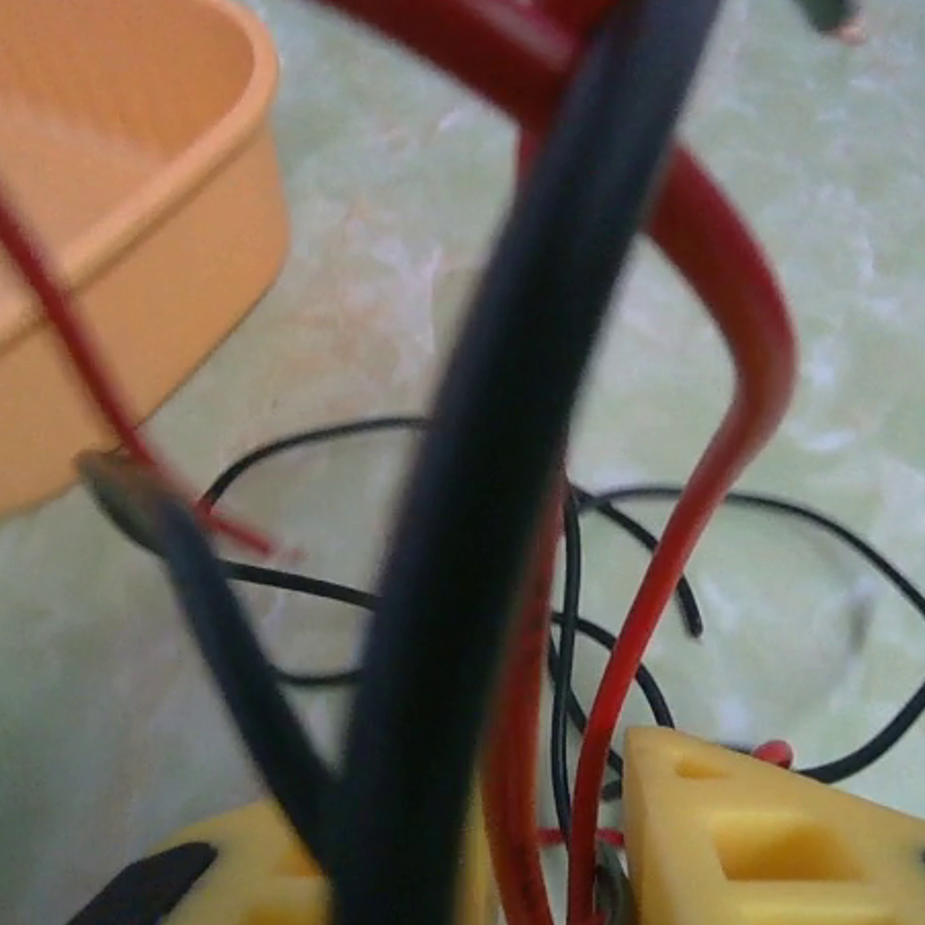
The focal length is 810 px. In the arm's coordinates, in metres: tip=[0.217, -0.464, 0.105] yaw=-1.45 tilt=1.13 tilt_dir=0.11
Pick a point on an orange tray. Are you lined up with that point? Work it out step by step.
Orange tray: at (111, 95)
Going straight down, the gripper lands at: (565, 716)
Gap right in the image ≈ -0.153 m
Gap up in the image ≈ 0.221 m
Image right, in the arm's axes = (cos(yaw), sin(yaw)) = (cos(-1.45), sin(-1.45)) = (0.121, -0.993)
Image up, in the arm's axes = (-sin(yaw), cos(yaw)) = (0.993, 0.121)
Move = gap right × image right + gap up × image up = -0.153 × (0.121, -0.993) + 0.221 × (0.993, 0.121) = (0.201, 0.179) m
Target = tip + move = (0.217, -0.464) + (0.201, 0.179) = (0.418, -0.285) m
Length of the move = √(0.201² + 0.179²) = 0.269 m
Lined up (within 0.02 m)? 0.269 ≥ 0.02, so no
